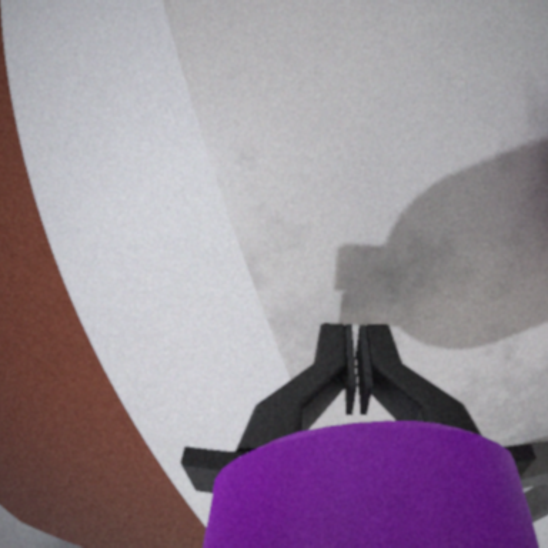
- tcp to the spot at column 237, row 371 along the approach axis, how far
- Roughly 0.5 in.
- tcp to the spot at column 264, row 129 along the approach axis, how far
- Roughly 0.6 in.
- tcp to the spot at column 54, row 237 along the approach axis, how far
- Roughly 0.7 in.
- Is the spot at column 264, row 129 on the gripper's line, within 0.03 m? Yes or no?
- No.
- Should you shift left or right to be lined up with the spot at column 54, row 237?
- Left, judging by the image.
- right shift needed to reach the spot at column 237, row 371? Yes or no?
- No.
